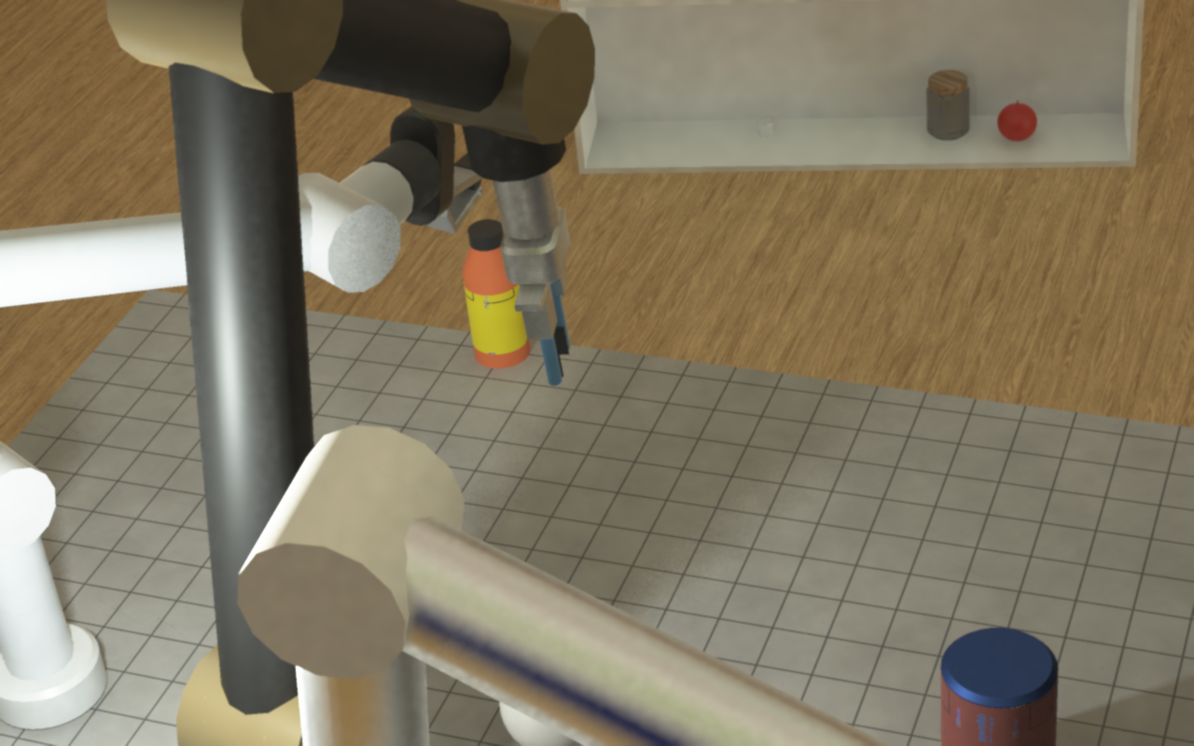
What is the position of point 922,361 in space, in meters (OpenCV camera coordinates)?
(0.450, -0.016, 3.166)

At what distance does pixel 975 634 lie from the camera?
1.48 metres

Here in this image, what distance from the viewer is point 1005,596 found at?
1.67 meters

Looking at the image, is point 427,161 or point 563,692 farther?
point 427,161

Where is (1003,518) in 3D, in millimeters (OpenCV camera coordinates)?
(309, 111, 1743)

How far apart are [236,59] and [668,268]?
87.66 inches

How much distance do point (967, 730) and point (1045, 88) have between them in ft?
7.69

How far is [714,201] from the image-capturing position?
356.3 cm

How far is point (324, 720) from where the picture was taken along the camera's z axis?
122.2 cm

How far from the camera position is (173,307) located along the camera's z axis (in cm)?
209.6

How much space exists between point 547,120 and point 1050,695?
48.9 cm

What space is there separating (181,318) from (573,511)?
1.584ft

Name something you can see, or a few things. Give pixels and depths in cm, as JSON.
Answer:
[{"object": "bottle", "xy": [492, 300], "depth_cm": 192.7}]

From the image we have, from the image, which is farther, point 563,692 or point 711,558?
point 711,558

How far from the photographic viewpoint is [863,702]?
5.231ft

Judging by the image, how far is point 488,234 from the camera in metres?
1.91

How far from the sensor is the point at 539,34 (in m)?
1.46

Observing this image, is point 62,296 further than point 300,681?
Yes
